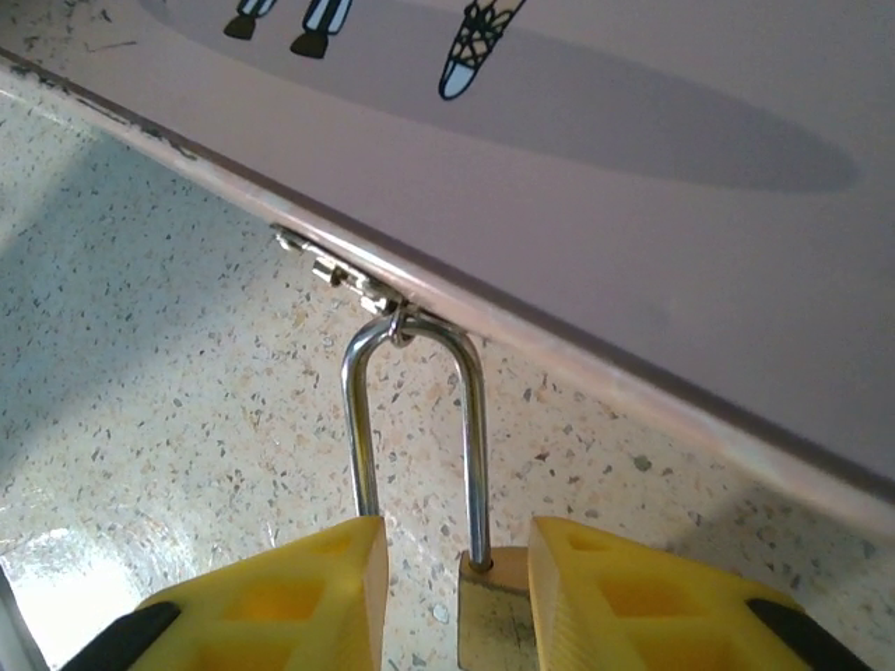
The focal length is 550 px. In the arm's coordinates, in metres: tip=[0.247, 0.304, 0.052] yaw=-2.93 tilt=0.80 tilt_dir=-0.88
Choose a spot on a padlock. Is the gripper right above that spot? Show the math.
Padlock: at (483, 587)
Where the gripper would land: (492, 534)
Error right in the image ≈ -0.003 m
Error up in the image ≈ -0.012 m
Image right, in the arm's axes = (cos(yaw), sin(yaw)) = (cos(-2.93), sin(-2.93)) = (-0.978, -0.210)
Image up, in the arm's axes = (-sin(yaw), cos(yaw)) = (0.210, -0.978)
Move = error right × image right + error up × image up = -0.003 × (-0.978, -0.210) + (-0.012) × (0.210, -0.978) = (0.000, 0.012) m
New position = tip + move = (0.247, 0.304) + (0.000, 0.012) = (0.247, 0.316) m
Length of the move = √(0.000² + 0.012²) = 0.012 m
Lined up (within 0.02 m)? 0.012 < 0.02, so yes
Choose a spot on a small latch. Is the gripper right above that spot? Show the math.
Small latch: at (336, 266)
Where the gripper would land: (492, 534)
Error right in the image ≈ 0.004 m
Error up in the image ≈ 0.035 m
Image right, in the arm's axes = (cos(yaw), sin(yaw)) = (cos(-2.93), sin(-2.93)) = (-0.978, -0.210)
Image up, in the arm's axes = (-sin(yaw), cos(yaw)) = (0.210, -0.978)
Move = error right × image right + error up × image up = 0.004 × (-0.978, -0.210) + 0.035 × (0.210, -0.978) = (0.003, -0.035) m
New position = tip + move = (0.247, 0.304) + (0.003, -0.035) = (0.250, 0.269) m
Length of the move = √(0.003² + (-0.035)²) = 0.035 m
Lined up (within 0.02 m)? 0.035 ≥ 0.02, so no
